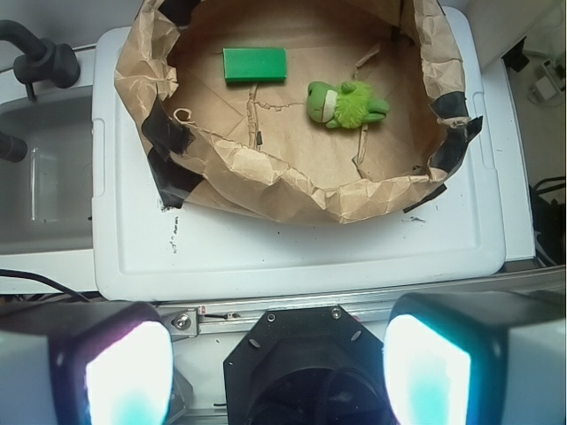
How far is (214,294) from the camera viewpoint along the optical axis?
30.9cm

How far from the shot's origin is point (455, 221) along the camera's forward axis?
0.316 meters

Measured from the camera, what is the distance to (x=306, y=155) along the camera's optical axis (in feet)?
1.000

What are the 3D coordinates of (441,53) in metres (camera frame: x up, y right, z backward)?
(0.122, 0.129, -0.207)

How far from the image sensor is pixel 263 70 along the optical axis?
30.0 cm

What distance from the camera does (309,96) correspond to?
0.296 meters

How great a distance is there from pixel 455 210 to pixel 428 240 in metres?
0.048

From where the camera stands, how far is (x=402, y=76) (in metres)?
0.295

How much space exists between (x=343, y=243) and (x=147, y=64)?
243mm

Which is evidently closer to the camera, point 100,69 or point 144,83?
point 144,83

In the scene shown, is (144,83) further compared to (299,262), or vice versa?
(299,262)

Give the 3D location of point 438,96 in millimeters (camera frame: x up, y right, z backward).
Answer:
(92, 128, -214)

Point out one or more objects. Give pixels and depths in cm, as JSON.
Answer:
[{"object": "white lid", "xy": [292, 251], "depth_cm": 31.1}]

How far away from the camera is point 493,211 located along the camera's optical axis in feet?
1.038

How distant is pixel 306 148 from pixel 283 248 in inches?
4.24

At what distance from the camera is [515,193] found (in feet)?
1.049

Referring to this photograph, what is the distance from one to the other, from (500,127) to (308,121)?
9.17 inches
